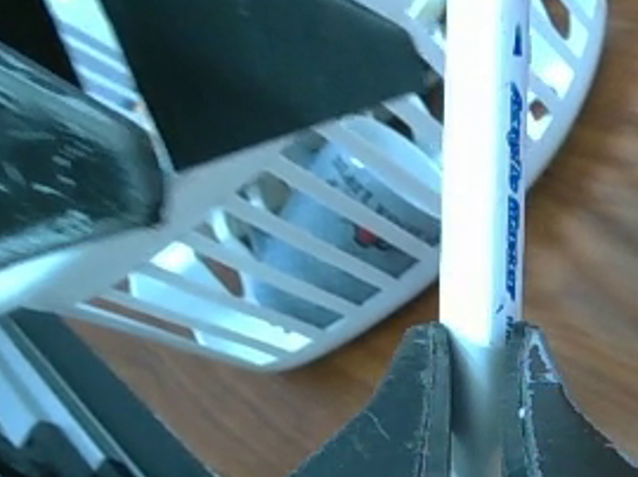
Q1. Depth ordering question: the spot at column 17, row 466 in front of the spot at column 499, row 246 relative to the camera?
A1. No.

Q2. How far is the spot at column 76, row 454 from where the picture was taken? I need it in m.
A2. Roughly 0.567 m.

Q3. Estimate depth: the spot at column 582, row 459. I need it in m.
A3. 0.088 m or so.

Q4. What is the depth value of the spot at column 393, row 147? I need it in m.
A4. Looks like 0.373 m.

Q5. Estimate the distance between the camera and the spot at column 50, row 421. I need it in m.
A5. 0.605 m from the camera.

Q6. Tell me the distance between the spot at column 499, row 246 and the spot at column 50, row 421. I need it in m.
A6. I get 0.516 m.

Q7. Say whether the spot at column 532, row 282 is located less than 0.6 m from the camera that shot this.
A7. Yes.

Q8. Please estimate how far the spot at column 582, row 459 lies from the spot at column 17, row 466. I need it in m.
A8. That's roughly 0.476 m.

